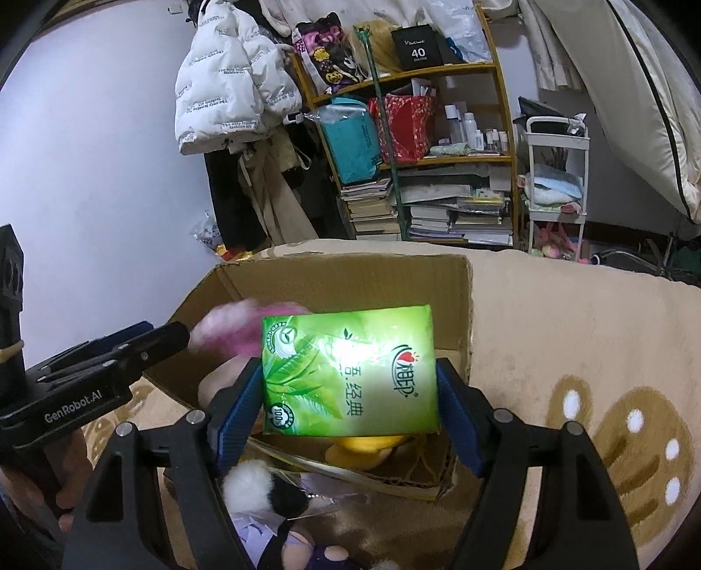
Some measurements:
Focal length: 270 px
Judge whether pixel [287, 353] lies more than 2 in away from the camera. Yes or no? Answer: Yes
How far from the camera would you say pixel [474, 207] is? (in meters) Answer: 0.881 m
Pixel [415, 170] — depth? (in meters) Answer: 0.909 m
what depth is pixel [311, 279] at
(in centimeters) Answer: 23.5 cm
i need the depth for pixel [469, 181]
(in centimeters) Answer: 87.7 cm
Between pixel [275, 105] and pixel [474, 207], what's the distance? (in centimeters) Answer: 79.8 cm
